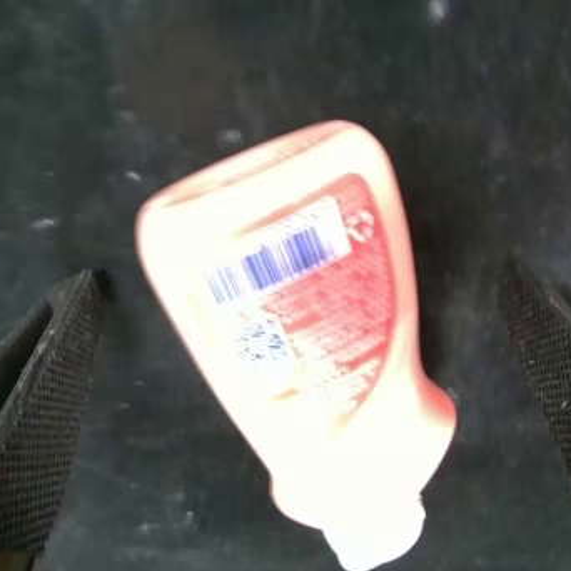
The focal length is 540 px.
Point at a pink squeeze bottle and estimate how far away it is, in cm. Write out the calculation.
Location: (298, 343)
Endpoints: (215, 396), (418, 315)
Size in pixels = √((418 - 215)² + (396 - 315)²) = 219 px
True size ≈ 4.9 cm
Distance = focal length · true size / size in pixels = 540 · 4.9 / 219 = 12.1 cm
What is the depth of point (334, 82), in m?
0.120
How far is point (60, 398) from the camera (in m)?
0.097
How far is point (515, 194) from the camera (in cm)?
13.9
